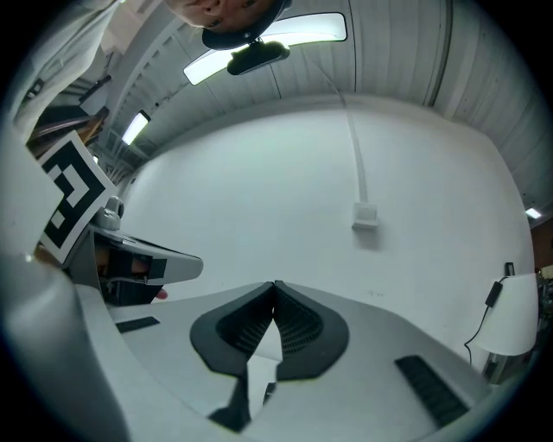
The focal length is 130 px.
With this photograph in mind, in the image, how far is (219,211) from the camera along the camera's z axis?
25.97 inches

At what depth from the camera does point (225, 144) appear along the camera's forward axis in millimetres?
912

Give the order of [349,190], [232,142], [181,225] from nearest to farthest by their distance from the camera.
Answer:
[349,190]
[181,225]
[232,142]

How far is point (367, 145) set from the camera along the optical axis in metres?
0.54

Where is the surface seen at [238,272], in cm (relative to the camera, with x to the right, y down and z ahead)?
(-16.2, 21.5, 50.7)

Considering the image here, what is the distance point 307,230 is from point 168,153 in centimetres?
214.4

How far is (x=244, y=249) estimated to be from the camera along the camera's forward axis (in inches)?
21.18

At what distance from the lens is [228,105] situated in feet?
3.96

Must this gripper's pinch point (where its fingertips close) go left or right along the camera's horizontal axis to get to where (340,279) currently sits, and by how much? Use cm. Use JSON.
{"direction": "right", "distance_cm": 22.1}

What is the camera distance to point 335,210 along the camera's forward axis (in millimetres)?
483

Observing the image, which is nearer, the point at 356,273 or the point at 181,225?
the point at 356,273

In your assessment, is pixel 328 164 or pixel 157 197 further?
pixel 157 197

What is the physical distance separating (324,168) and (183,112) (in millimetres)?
2176

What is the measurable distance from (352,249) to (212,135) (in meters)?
1.49

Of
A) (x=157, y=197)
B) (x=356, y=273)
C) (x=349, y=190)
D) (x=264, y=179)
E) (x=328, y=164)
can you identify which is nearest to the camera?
(x=356, y=273)

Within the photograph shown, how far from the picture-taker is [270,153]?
27.88 inches

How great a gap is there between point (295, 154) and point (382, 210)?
0.49 meters

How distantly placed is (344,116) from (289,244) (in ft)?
2.90

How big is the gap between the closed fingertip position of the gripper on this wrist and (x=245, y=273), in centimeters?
43.8

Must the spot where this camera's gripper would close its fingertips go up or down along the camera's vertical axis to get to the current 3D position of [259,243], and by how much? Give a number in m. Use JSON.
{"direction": "down", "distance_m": 0.040}

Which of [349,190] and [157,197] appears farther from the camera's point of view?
[157,197]

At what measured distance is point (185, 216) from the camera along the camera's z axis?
74.5cm

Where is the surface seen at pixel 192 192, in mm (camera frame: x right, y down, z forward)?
(-597, -200, 814)

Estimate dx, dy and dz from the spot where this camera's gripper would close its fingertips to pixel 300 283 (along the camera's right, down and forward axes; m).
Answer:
(0.088, 0.168, 0.320)

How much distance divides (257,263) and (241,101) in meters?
1.68

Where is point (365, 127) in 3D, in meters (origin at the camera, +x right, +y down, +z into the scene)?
(0.527, -0.554, 0.589)

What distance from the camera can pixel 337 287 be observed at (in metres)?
0.39
